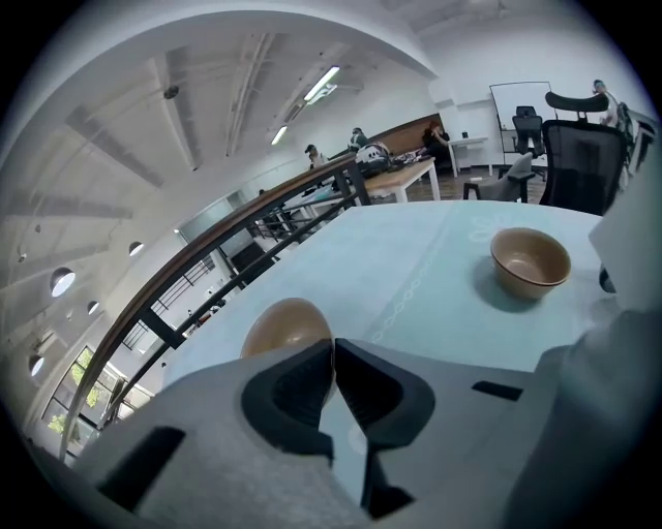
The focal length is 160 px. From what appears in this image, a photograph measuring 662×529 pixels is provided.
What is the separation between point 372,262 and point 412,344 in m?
0.189

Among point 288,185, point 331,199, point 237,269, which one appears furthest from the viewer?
point 237,269

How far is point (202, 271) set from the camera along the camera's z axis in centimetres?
474.2

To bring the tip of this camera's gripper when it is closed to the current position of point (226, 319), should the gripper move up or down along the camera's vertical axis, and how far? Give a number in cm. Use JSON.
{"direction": "down", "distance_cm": 11.2}

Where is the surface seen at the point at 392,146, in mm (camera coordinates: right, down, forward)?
(1674, -3159, 3453)

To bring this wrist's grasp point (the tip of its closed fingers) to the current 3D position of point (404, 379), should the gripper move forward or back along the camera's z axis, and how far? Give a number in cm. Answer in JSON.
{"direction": "back", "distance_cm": 5.6}

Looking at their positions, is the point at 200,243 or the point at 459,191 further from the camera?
the point at 459,191

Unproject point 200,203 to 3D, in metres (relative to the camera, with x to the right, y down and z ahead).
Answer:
(-4.215, -1.968, 4.021)

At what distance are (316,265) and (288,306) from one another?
0.923ft

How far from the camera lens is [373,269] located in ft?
1.016

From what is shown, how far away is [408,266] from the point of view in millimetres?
273

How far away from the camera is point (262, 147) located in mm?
4330

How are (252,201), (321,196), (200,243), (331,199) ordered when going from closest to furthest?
(200,243)
(252,201)
(331,199)
(321,196)

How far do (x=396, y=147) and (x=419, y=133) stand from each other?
70.9 centimetres

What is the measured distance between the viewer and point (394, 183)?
883 mm

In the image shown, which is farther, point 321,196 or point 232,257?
point 232,257

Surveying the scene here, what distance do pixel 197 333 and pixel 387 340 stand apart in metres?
0.581

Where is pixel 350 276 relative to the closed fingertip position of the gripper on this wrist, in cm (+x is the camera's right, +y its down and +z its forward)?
(3.4, -2.6, 21.4)

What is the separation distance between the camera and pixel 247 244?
545.7cm

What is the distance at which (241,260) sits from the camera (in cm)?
515.0

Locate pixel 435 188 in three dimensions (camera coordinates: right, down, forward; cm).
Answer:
(103.9, -73.8, 127.8)

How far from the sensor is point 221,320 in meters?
0.400

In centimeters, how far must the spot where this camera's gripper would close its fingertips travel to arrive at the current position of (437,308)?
15.8

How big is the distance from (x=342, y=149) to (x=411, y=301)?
553.4cm

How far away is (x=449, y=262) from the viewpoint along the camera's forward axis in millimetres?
232

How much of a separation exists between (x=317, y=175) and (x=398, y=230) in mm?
537
